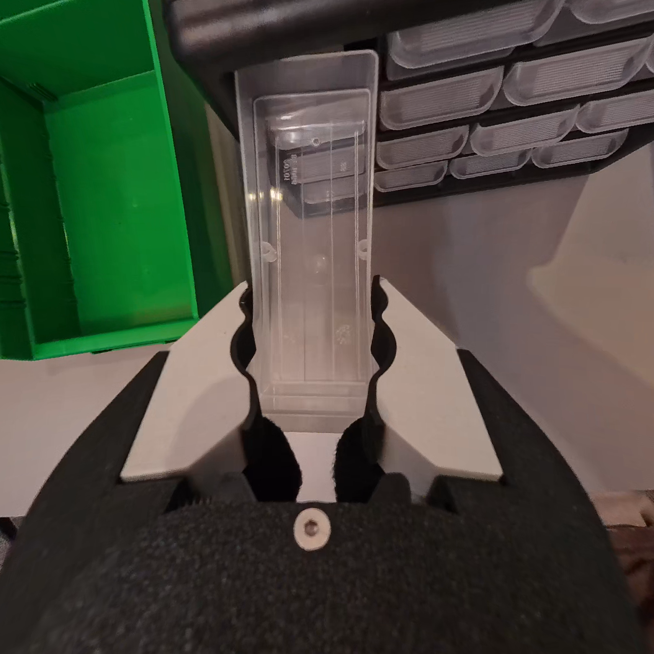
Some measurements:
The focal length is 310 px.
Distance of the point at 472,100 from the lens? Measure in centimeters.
It's 14.8 cm away.
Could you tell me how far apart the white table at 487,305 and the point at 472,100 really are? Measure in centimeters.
Estimated: 18.6 cm.
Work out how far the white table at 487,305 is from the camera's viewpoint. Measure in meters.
Roughly 0.292 m from the viewpoint.
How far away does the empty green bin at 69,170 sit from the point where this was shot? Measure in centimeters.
Approximately 32.2 cm.
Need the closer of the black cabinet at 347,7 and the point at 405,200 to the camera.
The black cabinet at 347,7 is closer.
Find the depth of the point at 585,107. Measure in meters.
It's about 0.176 m away.
